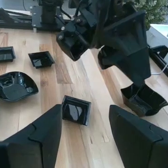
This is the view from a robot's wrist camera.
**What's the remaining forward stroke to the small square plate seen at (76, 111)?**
The forward distance from the fingertips along the gripper's axis to the small square plate seen at (76, 111) is 192 millimeters.

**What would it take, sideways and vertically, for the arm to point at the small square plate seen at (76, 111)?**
You point straight at the small square plate seen at (76, 111) after moving 1 millimeter to the left and 114 millimeters down.

